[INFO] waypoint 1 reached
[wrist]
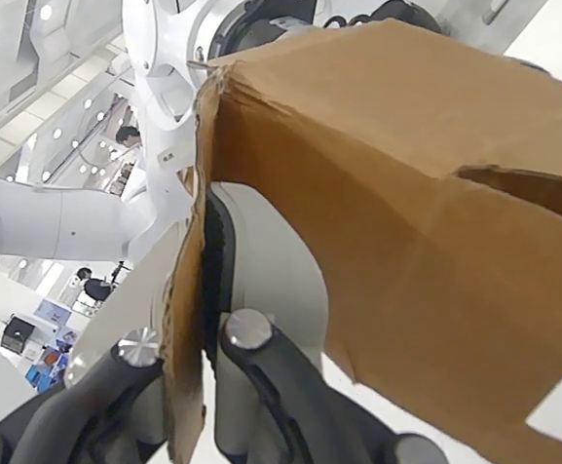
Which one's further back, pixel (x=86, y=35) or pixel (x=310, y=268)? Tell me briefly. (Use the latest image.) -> Pixel (x=86, y=35), by depth.
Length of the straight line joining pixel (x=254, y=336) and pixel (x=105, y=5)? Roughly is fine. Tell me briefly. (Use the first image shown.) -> About 7.7 meters apart.
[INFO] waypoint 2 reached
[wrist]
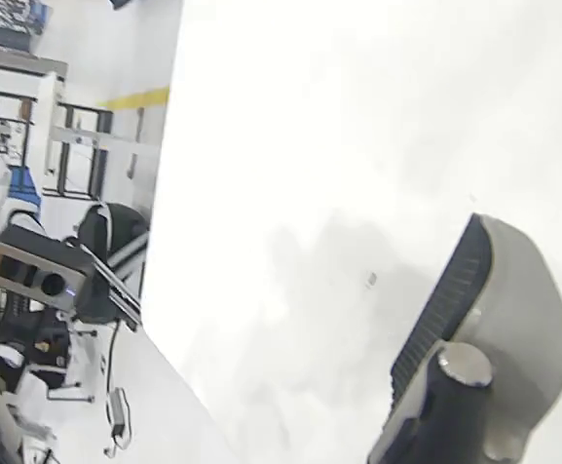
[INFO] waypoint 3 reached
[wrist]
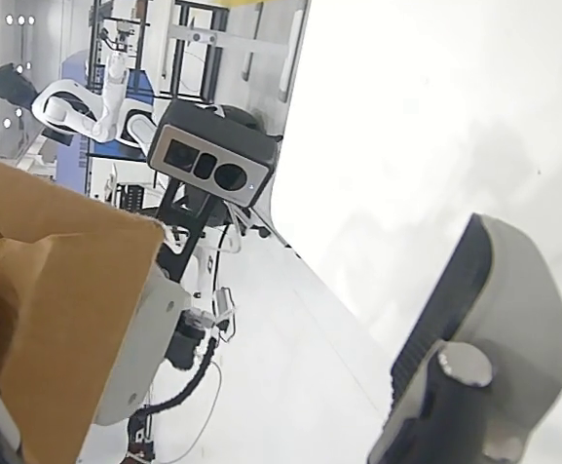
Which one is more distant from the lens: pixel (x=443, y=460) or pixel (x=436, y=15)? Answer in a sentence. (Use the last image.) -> Pixel (x=436, y=15) sits farther back.
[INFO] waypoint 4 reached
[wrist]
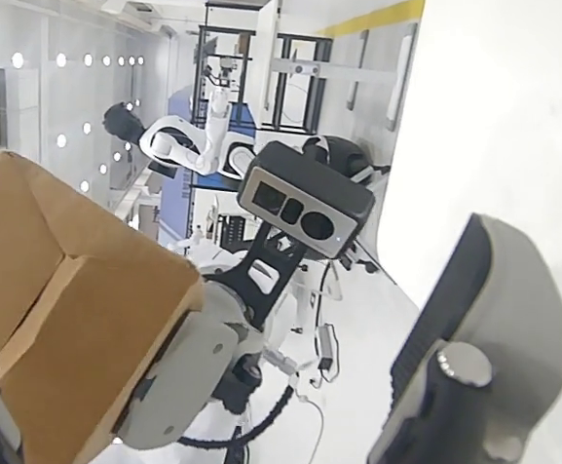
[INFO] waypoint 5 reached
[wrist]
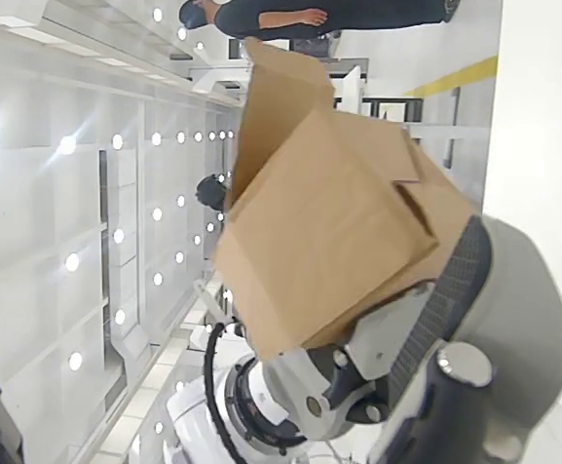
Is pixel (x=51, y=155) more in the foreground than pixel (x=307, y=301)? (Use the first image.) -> nope
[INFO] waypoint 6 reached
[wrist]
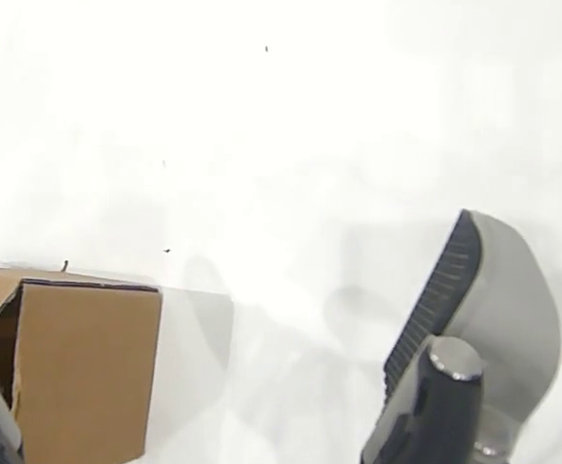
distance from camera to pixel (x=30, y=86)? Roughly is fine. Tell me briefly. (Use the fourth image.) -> About 6.2 meters from the camera.
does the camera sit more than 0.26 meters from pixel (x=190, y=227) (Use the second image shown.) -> yep
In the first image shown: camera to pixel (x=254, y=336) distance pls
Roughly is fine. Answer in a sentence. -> The depth is 0.1 meters.
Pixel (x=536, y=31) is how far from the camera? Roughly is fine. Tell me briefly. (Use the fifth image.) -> 0.6 meters from the camera.
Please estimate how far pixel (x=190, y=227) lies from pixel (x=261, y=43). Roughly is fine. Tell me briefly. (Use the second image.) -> Close to 0.2 meters.
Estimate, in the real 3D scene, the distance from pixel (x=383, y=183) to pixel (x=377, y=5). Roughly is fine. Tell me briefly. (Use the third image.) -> Straight line: 0.2 meters.
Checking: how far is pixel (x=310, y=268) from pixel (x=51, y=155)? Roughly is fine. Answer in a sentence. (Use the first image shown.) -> My estimate is 6.8 meters.
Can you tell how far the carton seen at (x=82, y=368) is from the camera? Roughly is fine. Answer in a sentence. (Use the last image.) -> Its depth is about 0.2 meters.
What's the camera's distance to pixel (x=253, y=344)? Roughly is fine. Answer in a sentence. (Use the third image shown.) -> It's roughly 2.8 meters from the lens.
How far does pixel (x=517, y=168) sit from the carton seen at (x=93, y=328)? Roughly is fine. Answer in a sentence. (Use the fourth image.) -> My estimate is 0.4 meters.
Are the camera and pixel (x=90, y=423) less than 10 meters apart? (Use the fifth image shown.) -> yep
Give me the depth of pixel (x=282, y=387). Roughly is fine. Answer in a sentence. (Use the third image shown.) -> The camera is 2.4 meters from pixel (x=282, y=387).
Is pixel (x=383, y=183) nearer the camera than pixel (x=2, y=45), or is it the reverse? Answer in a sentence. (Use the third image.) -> I'd say pixel (x=383, y=183).
